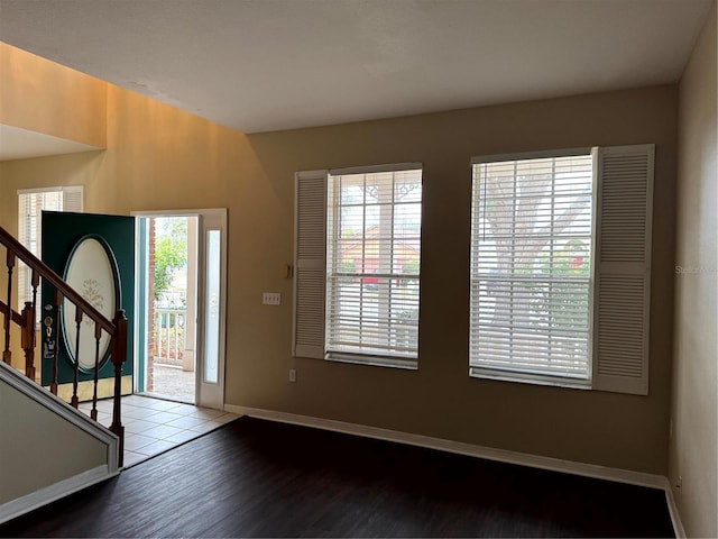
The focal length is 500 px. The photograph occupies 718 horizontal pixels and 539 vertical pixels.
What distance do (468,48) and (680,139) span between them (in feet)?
5.01

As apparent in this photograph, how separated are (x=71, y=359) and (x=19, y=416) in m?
2.48

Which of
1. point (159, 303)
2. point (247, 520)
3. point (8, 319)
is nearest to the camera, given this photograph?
point (247, 520)

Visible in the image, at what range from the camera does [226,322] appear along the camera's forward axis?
5004 mm

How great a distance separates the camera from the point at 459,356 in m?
3.99

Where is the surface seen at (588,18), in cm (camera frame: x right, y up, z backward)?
(114, 124, -248)

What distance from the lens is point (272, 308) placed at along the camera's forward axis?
478 cm

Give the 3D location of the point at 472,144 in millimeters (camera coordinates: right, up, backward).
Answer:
(892, 980, -3930)

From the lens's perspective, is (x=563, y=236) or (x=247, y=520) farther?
(x=563, y=236)

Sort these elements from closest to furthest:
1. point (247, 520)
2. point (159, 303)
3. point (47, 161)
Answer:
point (247, 520) < point (47, 161) < point (159, 303)

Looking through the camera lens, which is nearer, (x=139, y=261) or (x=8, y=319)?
(x=8, y=319)

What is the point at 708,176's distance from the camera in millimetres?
2305

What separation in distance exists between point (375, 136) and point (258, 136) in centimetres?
122

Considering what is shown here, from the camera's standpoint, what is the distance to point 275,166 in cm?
473

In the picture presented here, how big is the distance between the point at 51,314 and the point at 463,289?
158 inches

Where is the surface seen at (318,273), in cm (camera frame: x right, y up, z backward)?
(-37, -4, -454)

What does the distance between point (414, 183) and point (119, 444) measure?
2943 mm

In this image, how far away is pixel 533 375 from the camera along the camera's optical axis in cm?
375

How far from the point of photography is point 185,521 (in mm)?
2850

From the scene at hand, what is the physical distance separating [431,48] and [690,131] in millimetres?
1536

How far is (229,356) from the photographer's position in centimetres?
500

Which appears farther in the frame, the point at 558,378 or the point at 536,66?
the point at 558,378

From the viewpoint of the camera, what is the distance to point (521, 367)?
378cm
